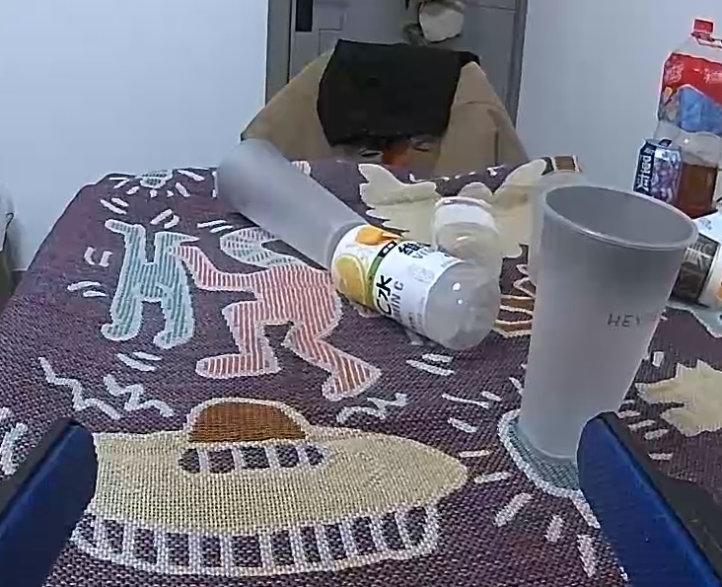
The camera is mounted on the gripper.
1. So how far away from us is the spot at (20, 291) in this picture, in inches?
I'd estimate 17 inches.
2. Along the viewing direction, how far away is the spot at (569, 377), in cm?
Roughly 31 centimetres from the viewpoint.
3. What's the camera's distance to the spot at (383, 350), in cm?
About 44 centimetres.
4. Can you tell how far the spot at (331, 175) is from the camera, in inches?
Around 29 inches.
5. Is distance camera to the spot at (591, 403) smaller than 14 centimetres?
nope
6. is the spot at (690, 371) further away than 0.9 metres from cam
nope
